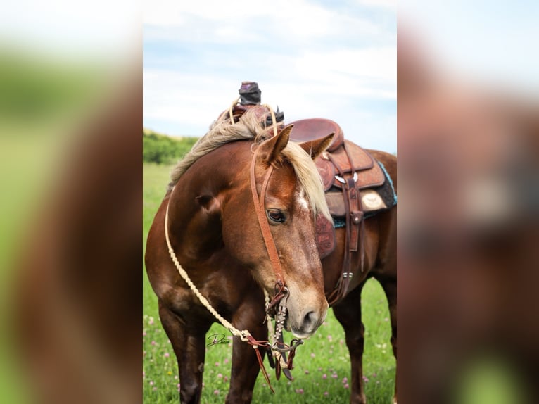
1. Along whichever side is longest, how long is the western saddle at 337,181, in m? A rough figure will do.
0.82 metres, roughly.
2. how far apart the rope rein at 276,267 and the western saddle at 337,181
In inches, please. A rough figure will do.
Close to 31 inches.
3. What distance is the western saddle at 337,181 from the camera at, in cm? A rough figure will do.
About 299 centimetres from the camera.
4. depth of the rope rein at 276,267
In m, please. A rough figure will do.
Roughly 2.30 metres.
